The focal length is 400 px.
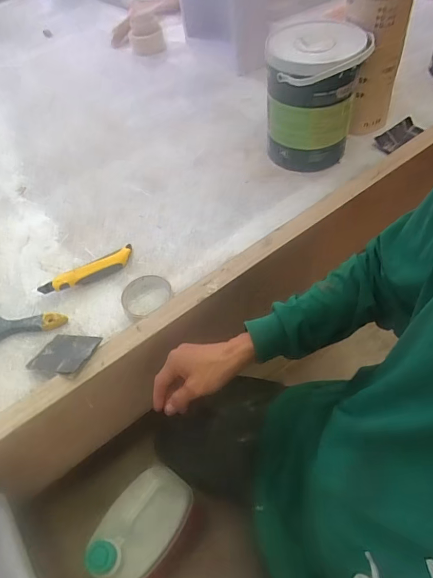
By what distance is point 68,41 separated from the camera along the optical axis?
1327 millimetres

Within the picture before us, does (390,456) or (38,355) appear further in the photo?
(38,355)

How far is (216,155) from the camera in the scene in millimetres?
915

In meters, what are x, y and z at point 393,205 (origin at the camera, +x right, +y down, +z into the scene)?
(0.352, -0.166, 0.784)

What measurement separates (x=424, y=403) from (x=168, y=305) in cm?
39.4

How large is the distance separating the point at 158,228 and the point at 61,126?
45.5cm

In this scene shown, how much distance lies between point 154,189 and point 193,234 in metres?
0.160

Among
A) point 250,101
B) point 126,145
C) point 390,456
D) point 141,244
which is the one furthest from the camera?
point 250,101

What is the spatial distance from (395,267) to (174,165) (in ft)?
1.975

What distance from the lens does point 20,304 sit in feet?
2.245

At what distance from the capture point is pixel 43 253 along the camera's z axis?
0.757 meters

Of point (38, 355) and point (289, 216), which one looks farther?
point (289, 216)

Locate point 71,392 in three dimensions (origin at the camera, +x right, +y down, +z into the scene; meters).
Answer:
(-0.198, 0.141, 0.538)

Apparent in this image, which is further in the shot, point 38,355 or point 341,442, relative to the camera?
point 38,355

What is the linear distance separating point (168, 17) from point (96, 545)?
5.402 feet

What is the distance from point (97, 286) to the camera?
68.6 centimetres

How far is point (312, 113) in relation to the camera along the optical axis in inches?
28.96

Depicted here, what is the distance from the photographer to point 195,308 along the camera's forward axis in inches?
23.79

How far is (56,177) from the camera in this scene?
2.919 ft

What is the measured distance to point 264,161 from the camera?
2.853ft

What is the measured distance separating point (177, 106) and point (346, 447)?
959 mm

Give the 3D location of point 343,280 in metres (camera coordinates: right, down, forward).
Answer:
(0.156, -0.011, 0.486)

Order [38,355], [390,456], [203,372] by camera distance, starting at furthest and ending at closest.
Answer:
[38,355], [203,372], [390,456]
